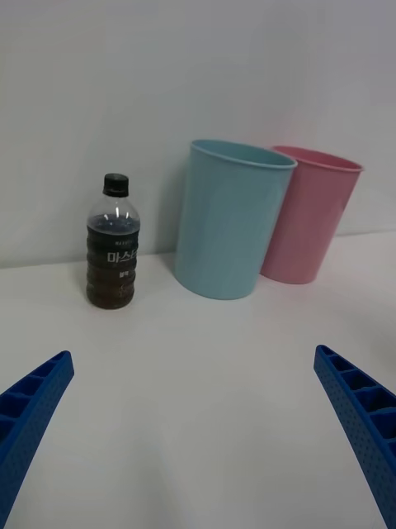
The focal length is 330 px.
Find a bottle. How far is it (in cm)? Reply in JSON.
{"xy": [111, 242], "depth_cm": 40.7}
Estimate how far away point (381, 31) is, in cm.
61.0
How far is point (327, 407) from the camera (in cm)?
35.3
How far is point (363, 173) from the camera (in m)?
0.796
